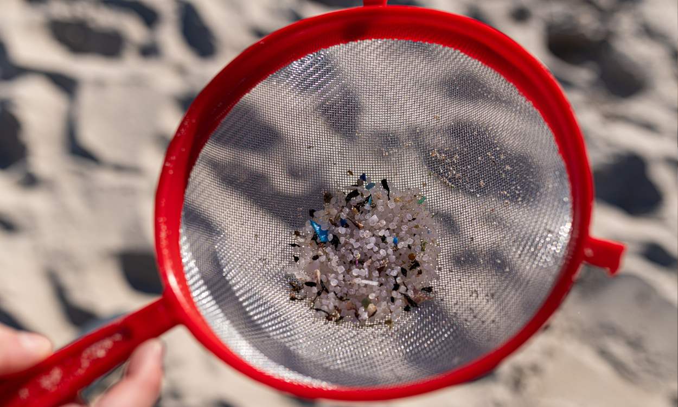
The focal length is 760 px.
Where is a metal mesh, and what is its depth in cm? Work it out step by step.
Location: (403, 148)
Edges: (184, 254), (563, 165)
Size in pixels = √((563 - 184)² + (254 - 165)²) = 389 px
Actual size ≈ 13.9 cm
Depth = focal length × actual size / size in pixels = 760 × 13.9 / 389 = 27.2 cm
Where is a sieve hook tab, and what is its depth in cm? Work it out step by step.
Location: (603, 254)
Edges: (583, 245), (620, 261)
Size in pixels = √((620 - 583)² + (261 - 245)²) = 40 px
Actual size ≈ 1.2 cm
Depth = focal length × actual size / size in pixels = 760 × 1.2 / 40 = 22.8 cm
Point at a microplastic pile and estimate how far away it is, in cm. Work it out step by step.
Location: (365, 254)
Edges: (290, 299), (428, 211)
Size in pixels = √((428 - 290)² + (299 - 211)²) = 164 px
Actual size ≈ 6.2 cm
Depth = focal length × actual size / size in pixels = 760 × 6.2 / 164 = 28.7 cm
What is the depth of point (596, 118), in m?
0.322
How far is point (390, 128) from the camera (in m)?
0.286
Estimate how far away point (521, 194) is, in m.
0.268
